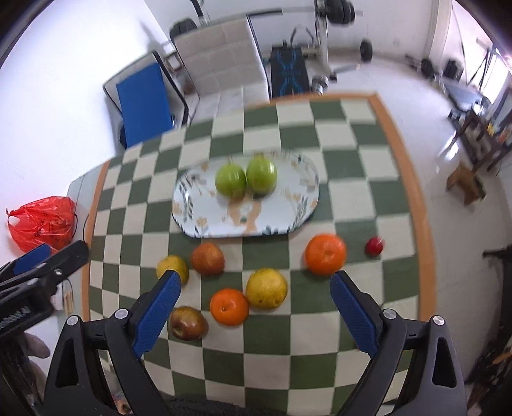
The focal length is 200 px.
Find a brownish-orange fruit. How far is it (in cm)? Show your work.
Pixel: (208, 258)
Edge pixels: (190, 262), (224, 256)
Size in the image = sqrt((224 - 190)^2 + (262 - 256)^2) = 35 px
Real size ≈ 5.6 cm
Distance from the camera = focal length * real size / size in the image = 200 * 5.6 / 35 = 32.0 cm
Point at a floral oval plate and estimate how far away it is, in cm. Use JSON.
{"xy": [192, 217], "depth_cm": 36.6}
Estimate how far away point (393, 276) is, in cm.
26.2
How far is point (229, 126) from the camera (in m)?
0.429
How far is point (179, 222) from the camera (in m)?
0.350
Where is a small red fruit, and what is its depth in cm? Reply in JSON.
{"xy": [374, 245], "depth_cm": 26.7}
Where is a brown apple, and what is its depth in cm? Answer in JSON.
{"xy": [188, 323], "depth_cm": 26.5}
